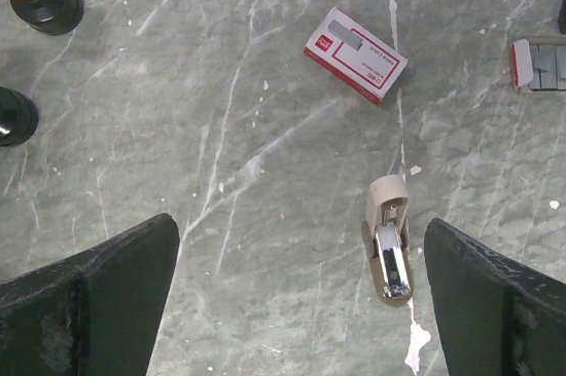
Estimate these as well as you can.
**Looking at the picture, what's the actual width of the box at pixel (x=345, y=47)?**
39 millimeters.

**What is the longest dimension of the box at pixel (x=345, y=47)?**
67 millimeters.

